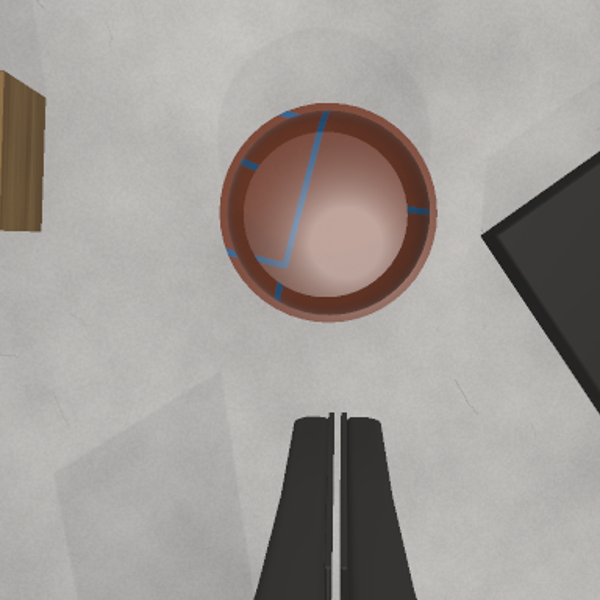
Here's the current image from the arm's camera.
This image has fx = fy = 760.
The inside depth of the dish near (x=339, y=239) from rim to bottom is 1 cm.
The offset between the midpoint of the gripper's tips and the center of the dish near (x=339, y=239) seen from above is 4 cm.
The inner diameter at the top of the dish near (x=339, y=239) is 5 cm.
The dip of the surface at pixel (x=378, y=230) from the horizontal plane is 0 deg.
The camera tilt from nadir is 5 deg.
